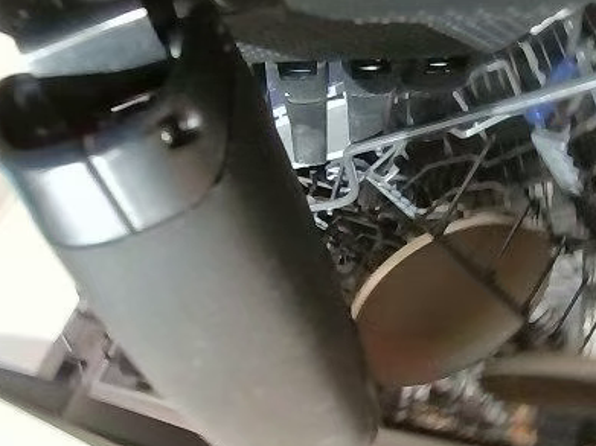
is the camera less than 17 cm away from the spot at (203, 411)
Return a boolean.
True
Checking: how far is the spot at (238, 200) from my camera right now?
6.2 cm.
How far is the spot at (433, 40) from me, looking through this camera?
7.6 cm.
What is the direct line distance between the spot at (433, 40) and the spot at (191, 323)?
5.9 cm.
